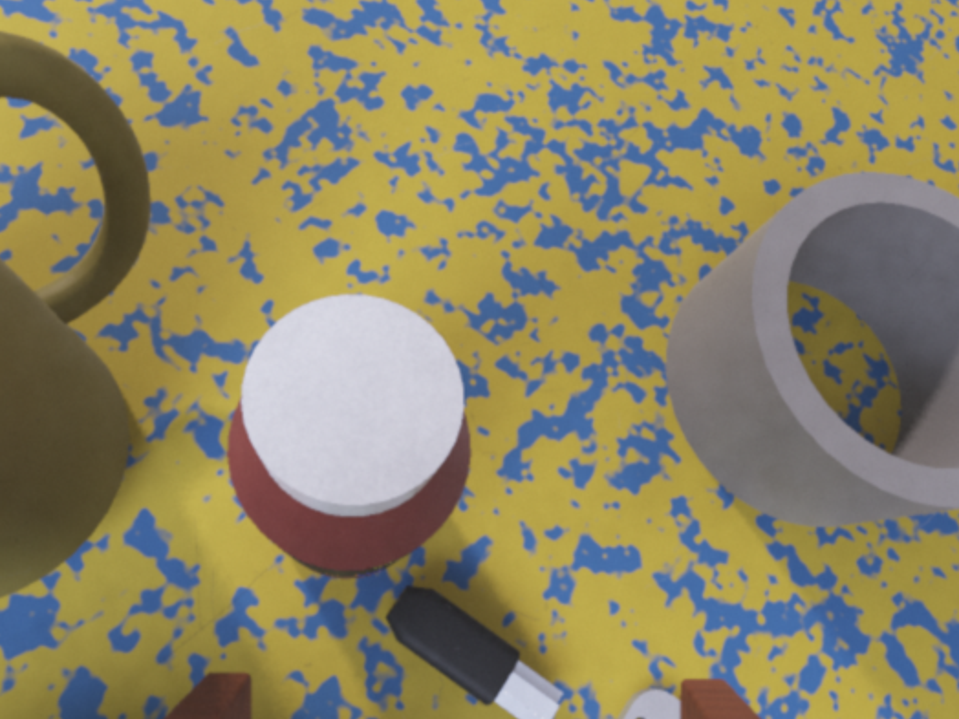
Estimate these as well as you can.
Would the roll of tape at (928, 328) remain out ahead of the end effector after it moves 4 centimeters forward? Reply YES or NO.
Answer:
YES.
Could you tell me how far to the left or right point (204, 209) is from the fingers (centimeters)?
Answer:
Around 8.1 centimeters left.
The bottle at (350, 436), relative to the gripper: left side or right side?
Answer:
For the bottle at (350, 436), it's left.
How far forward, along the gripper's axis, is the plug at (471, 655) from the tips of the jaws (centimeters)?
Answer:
3.8 centimeters ahead.
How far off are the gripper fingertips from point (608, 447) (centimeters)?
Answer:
Point (608, 447) is 9.9 centimeters away.
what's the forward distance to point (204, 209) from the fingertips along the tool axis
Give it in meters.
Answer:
About 0.082 meters, forward only.
